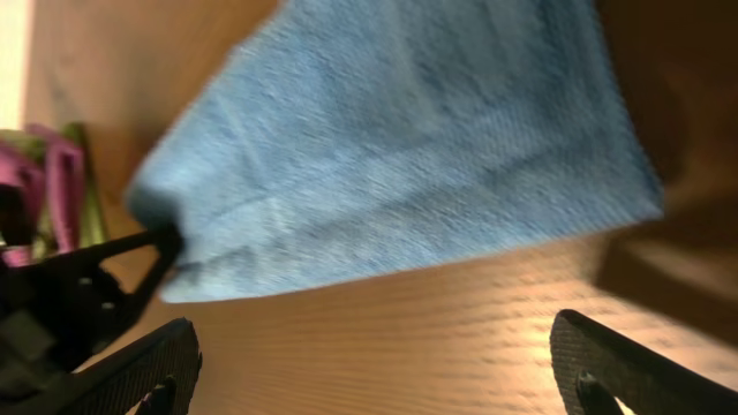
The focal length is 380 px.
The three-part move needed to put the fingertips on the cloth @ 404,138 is 1.3 cm to the right, 3.9 cm up and 5.5 cm forward.
